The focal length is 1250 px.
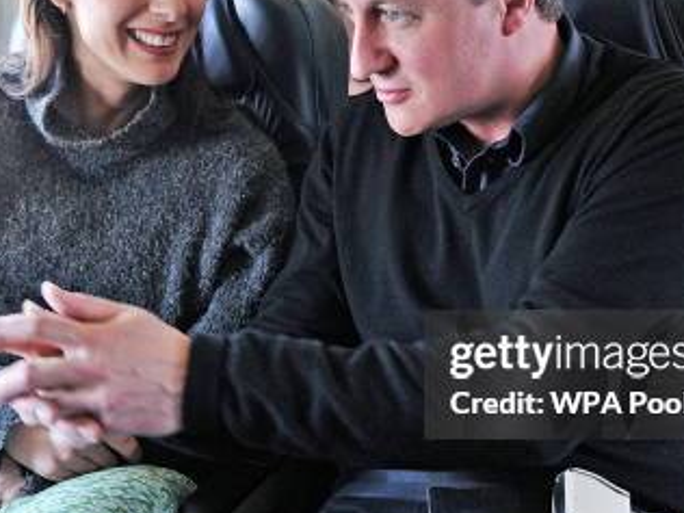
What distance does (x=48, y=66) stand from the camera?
2.13 m

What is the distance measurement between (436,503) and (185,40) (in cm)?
94

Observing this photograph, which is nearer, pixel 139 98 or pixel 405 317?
pixel 405 317

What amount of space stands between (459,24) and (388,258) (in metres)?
0.36

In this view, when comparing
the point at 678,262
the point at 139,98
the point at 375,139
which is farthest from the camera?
the point at 139,98

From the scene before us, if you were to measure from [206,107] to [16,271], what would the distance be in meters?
0.42

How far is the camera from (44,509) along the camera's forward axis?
5.62ft

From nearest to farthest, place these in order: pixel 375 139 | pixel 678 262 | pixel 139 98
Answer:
pixel 678 262 < pixel 375 139 < pixel 139 98

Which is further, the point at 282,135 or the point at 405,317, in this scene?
the point at 282,135

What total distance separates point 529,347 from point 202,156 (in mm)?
790

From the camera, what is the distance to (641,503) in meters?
1.59

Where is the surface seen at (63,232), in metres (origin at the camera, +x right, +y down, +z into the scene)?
(-0.47, -0.04, 2.08)

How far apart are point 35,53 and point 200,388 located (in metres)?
0.89

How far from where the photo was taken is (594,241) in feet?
4.96

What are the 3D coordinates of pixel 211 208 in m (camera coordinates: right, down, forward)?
(-0.22, -0.08, 2.07)

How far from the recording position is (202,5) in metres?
2.17

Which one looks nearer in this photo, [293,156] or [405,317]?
[405,317]

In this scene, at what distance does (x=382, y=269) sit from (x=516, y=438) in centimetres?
36

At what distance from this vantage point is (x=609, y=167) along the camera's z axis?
1.55 meters

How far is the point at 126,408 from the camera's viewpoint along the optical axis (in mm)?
1499

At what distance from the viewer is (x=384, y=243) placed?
1770mm

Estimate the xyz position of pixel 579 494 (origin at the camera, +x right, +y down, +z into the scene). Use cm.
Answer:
(29, 29, 152)

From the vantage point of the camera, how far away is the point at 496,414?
4.91ft
